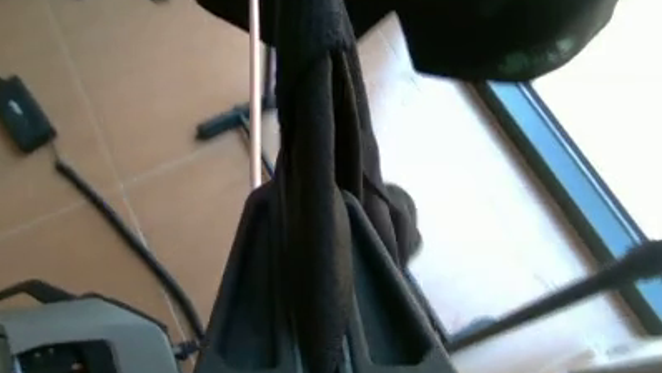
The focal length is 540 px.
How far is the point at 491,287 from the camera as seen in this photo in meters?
1.25

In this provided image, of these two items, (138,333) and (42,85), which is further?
(42,85)

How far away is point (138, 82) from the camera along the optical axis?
54.59 inches

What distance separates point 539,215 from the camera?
1.33m

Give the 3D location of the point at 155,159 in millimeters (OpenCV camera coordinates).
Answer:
(-442, -70, 1309)

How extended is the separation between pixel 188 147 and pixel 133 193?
0.593 feet

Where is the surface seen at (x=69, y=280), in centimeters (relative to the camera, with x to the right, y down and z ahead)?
(-60.8, 21.7, 116.7)

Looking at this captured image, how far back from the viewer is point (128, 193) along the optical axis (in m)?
1.27

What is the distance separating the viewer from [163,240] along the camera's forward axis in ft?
4.04

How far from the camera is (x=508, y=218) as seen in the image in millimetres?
1320

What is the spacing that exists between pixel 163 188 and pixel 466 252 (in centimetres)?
73.3

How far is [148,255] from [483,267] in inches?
30.42

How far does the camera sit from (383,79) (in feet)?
4.68

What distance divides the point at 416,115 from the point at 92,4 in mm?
946

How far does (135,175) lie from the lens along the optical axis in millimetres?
1286

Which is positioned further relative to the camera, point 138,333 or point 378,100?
point 378,100

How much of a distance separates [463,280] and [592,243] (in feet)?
1.06

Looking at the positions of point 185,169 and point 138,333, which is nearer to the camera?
point 138,333

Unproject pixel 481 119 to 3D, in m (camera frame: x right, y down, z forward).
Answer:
(0.368, -0.166, 1.412)

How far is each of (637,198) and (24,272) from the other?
58.81 inches

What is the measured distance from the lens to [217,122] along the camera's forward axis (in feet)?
4.42
